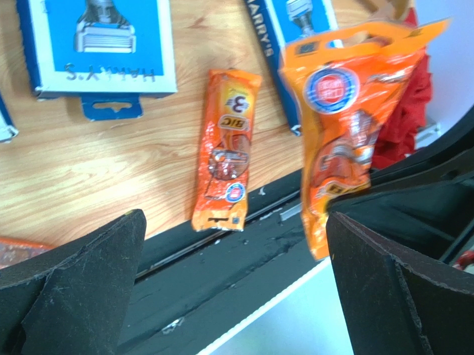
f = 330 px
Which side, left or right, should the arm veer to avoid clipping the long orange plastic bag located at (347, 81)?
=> left
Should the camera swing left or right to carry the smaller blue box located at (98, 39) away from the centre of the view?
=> right
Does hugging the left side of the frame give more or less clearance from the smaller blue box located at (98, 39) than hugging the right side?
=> less
